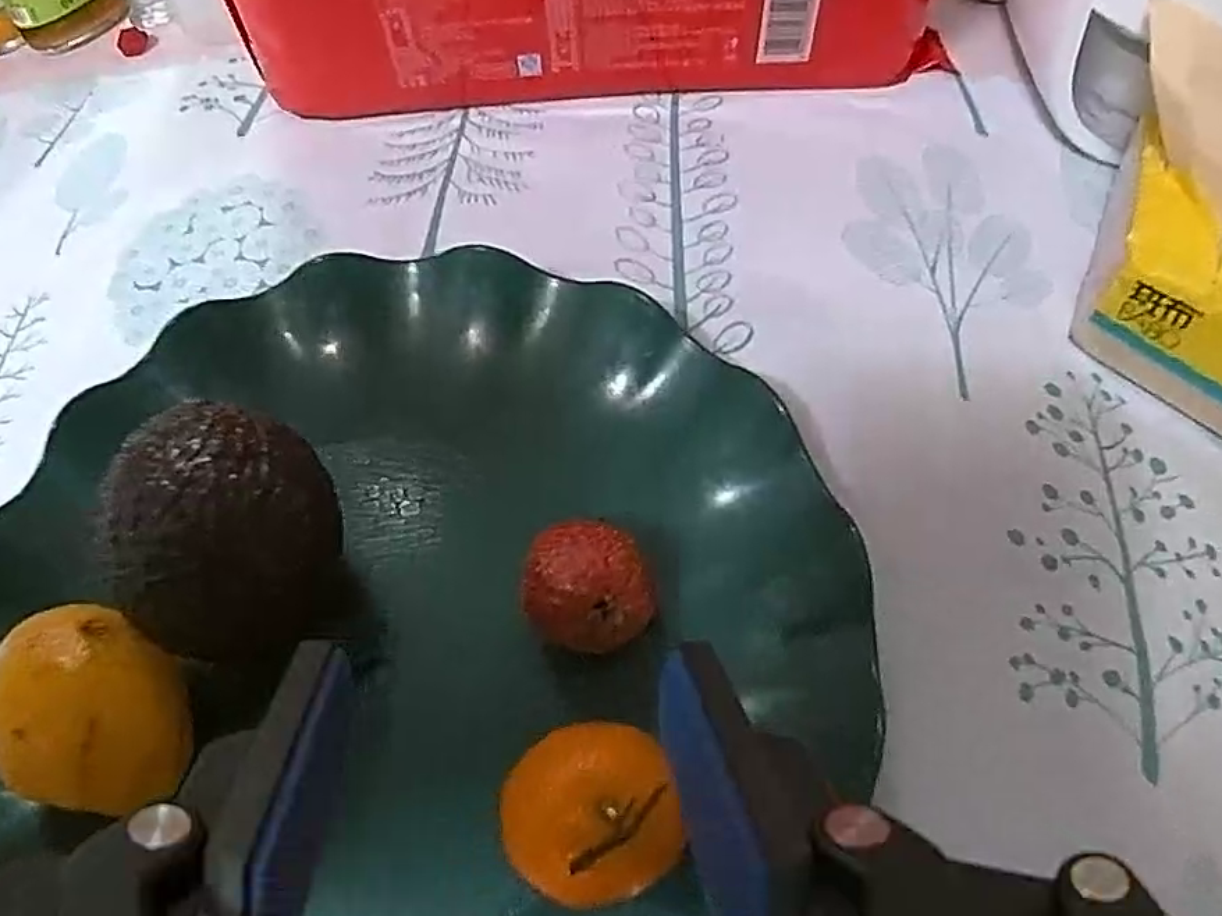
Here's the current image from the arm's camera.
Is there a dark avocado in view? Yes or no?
Yes
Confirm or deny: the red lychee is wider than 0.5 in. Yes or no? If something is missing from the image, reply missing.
Yes
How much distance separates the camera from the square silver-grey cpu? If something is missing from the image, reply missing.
missing
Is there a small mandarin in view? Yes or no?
Yes
